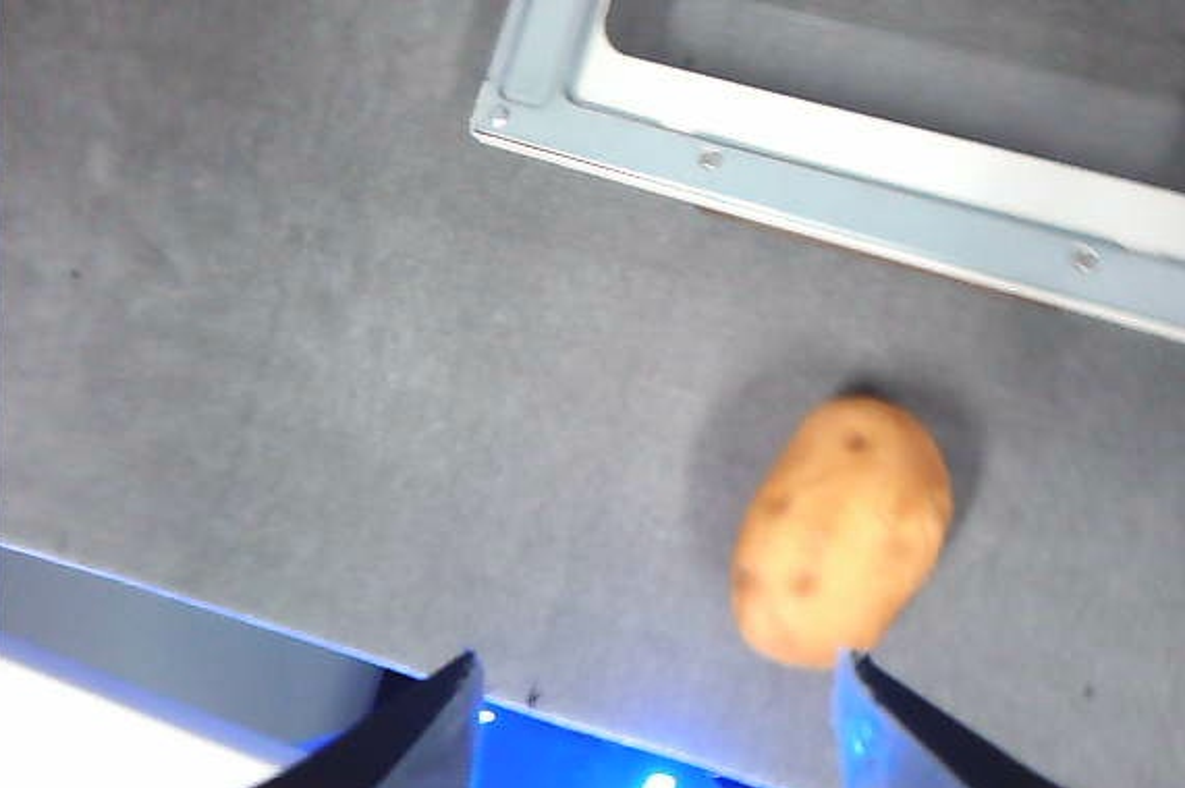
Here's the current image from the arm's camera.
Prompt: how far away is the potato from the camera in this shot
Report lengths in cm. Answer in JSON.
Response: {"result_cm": 29.3}

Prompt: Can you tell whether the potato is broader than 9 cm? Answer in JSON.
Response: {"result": false}

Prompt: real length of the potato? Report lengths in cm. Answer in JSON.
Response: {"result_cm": 9.1}

